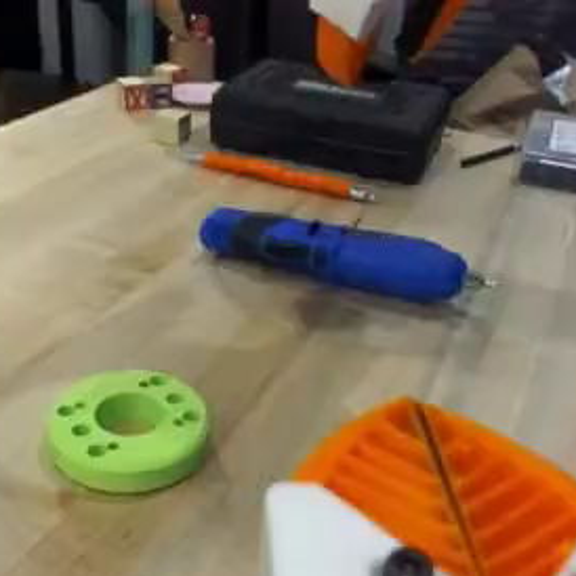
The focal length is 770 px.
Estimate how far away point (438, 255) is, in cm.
55.5
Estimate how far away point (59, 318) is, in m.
0.536
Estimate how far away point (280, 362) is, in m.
0.507
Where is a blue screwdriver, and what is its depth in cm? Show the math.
Pixel: (373, 261)
Edge pixels: (203, 225), (464, 280)
Span in pixels = √((464 − 203)² + (280 − 225)²) = 267 px
True span ≈ 20.3 cm
Depth = focal length × true span / span in pixels = 770 × 20.3 / 267 = 58.5 cm
